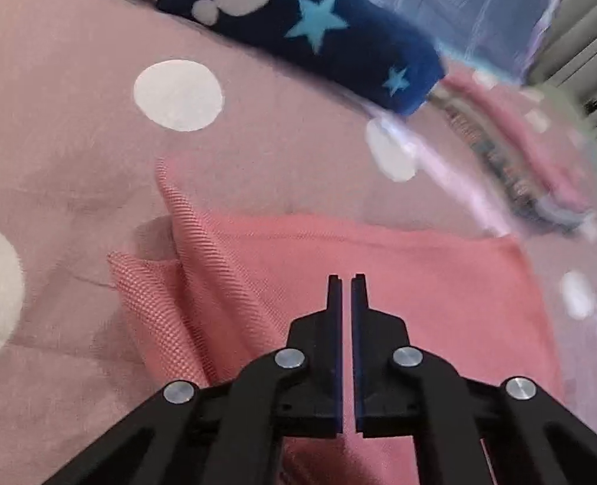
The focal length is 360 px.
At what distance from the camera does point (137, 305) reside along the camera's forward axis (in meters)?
0.13

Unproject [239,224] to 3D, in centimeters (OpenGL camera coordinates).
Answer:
(-3.1, 0.9, -18.7)

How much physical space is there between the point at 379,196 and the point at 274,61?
0.14m

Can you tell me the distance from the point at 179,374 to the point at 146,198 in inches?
3.71

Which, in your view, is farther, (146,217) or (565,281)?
(565,281)

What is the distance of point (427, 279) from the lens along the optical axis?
0.24 metres

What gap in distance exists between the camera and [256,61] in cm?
26.1

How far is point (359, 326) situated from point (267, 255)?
0.318ft

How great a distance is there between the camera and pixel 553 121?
72.3 cm

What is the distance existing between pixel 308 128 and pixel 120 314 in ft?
0.60

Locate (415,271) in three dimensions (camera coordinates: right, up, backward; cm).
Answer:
(7.9, -2.1, -23.8)

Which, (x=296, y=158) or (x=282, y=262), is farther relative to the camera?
(x=296, y=158)

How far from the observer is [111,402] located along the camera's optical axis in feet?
0.42

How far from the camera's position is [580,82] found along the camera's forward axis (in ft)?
3.26

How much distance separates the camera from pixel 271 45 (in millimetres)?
270

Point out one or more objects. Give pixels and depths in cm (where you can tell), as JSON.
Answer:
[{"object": "pink knit garment", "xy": [412, 282], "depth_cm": 23.2}, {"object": "mauve polka-dot bedspread", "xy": [29, 118]}]

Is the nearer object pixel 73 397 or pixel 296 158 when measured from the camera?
pixel 73 397

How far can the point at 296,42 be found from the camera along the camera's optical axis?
27.1 cm
